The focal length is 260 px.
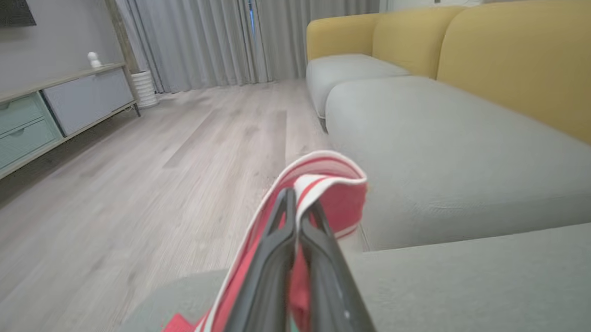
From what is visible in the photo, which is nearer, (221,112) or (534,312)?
(534,312)

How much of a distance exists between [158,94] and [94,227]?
113.72 inches

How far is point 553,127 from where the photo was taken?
0.739m

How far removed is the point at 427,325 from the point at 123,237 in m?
1.119

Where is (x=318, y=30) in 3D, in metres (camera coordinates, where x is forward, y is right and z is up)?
(2.410, 0.219, 1.265)

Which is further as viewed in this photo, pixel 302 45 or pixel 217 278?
pixel 302 45

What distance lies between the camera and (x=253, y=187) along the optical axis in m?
1.216

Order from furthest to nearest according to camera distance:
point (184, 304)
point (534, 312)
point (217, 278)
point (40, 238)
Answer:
point (40, 238), point (217, 278), point (184, 304), point (534, 312)

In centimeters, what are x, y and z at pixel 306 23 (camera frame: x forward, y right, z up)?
(316.1, 13.5, 174.3)

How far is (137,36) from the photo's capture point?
3148 millimetres

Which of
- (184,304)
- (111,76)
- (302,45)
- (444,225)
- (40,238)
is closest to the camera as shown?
(184,304)

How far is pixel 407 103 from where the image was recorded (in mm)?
910

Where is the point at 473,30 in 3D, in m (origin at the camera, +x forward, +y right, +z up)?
(1.096, 0.772, 0.590)

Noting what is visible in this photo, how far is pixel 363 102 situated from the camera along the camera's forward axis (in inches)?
39.94

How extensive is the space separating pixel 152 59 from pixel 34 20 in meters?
1.571

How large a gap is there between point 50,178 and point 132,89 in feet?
4.043

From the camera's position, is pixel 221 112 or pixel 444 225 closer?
pixel 444 225

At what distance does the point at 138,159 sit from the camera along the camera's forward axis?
1.630 m

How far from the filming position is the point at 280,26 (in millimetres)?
3176

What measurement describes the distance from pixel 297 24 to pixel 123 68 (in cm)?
198.4

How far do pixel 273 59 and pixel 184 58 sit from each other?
1.137 metres

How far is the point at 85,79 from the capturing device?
1.862 m

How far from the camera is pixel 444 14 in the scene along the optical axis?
1354mm
